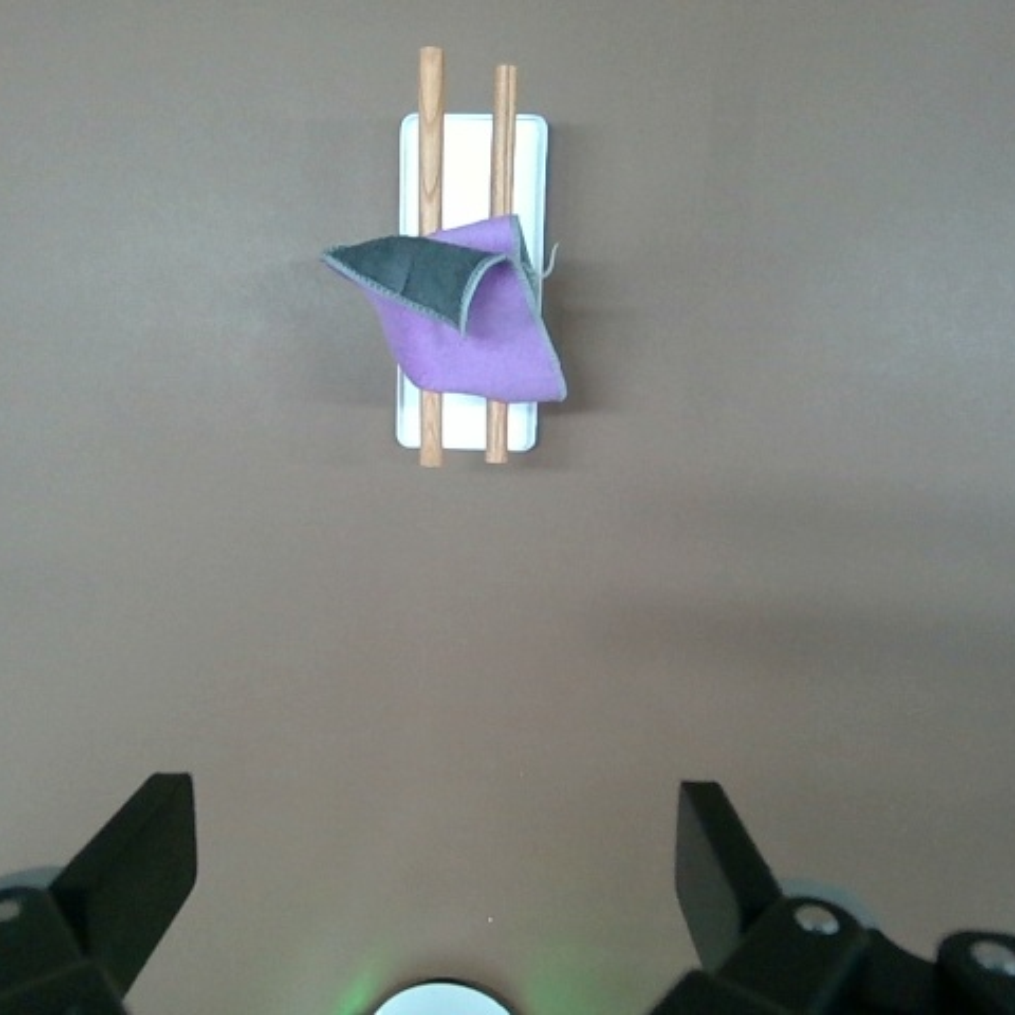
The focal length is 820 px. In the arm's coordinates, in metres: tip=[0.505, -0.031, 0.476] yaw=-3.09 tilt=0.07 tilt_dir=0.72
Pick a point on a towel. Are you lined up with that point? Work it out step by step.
Towel: at (481, 318)
Spot straight below the gripper: (512, 515)
Offset right in the picture ≈ -0.012 m
Offset up in the picture ≈ 0.137 m
Picture right, in the arm's axes = (cos(yaw), sin(yaw)) = (cos(-3.09), sin(-3.09)) = (-0.999, -0.052)
Picture up, in the arm's axes = (-sin(yaw), cos(yaw)) = (0.052, -0.999)
Move = offset right × picture right + offset up × picture up = -0.012 × (-0.999, -0.052) + 0.137 × (0.052, -0.999) = (0.019, -0.136) m
New position = tip + move = (0.505, -0.031) + (0.019, -0.136) = (0.524, -0.167) m
Distance to move = √(0.019² + (-0.136)²) = 0.137 m
Lined up (within 0.02 m)? 0.137 ≥ 0.02, so no
